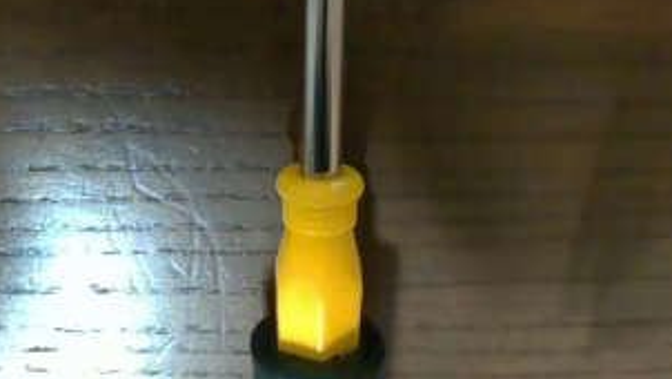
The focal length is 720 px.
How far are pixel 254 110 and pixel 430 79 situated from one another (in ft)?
0.074

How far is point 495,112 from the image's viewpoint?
0.321 feet

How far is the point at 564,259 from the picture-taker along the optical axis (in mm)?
109

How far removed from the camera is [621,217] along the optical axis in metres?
0.108

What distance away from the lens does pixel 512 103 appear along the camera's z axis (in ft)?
0.321

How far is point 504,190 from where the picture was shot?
10.3 cm

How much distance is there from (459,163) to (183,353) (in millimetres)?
48

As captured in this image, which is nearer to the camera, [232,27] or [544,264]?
[232,27]

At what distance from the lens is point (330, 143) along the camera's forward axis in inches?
3.44

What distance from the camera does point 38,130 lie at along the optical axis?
8.9 centimetres

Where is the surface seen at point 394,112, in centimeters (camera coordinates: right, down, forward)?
(0.7, -1.0, 9.6)

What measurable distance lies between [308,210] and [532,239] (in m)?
0.037

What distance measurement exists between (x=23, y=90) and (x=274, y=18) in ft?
0.107

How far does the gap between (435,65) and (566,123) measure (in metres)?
0.020

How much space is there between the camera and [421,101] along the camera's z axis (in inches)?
3.76

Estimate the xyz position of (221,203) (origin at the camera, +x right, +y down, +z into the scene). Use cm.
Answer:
(-1.6, 0.2, 9.7)

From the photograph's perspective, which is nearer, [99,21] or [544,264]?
[99,21]

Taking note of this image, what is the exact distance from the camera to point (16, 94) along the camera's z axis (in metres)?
0.086

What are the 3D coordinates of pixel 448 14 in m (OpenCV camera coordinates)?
(0.013, -0.021, 0.092)
